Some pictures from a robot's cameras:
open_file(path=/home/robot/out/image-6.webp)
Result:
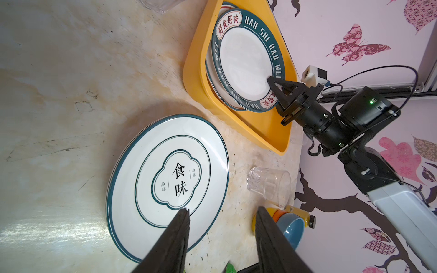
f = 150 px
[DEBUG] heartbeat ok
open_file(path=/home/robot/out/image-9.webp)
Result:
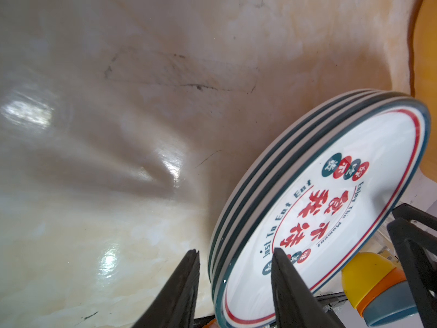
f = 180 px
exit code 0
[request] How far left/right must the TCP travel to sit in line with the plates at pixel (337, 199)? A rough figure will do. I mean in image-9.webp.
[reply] 9 centimeters right or so.
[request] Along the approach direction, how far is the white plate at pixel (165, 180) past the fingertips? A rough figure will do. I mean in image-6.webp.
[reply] That'd be 11 centimeters.
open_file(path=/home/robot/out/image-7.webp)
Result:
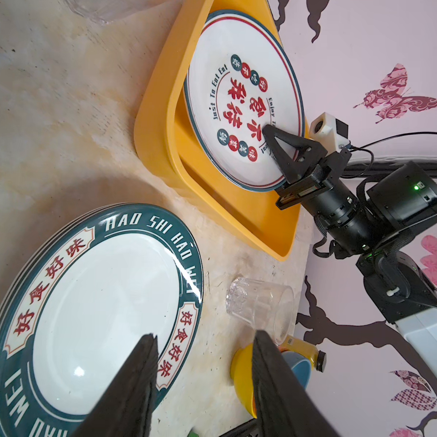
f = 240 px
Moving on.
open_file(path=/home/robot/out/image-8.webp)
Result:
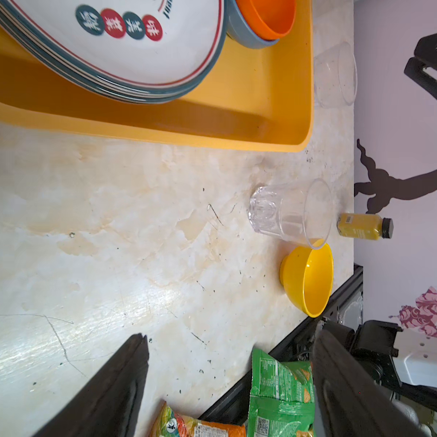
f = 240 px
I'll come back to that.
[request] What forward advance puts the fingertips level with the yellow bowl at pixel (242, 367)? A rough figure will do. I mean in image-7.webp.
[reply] Close to 20 centimeters.
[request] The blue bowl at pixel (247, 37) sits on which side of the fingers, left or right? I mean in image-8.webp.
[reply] Going by the photo, right.
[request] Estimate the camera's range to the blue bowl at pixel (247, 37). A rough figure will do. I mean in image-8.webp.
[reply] About 28 centimeters.
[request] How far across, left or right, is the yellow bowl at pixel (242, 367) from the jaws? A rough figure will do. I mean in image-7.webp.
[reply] Maybe 7 centimeters right.
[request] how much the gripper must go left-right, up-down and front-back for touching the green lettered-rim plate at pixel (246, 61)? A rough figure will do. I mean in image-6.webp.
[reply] 6 centimeters right, 6 centimeters up and 30 centimeters forward in the hand's frame.
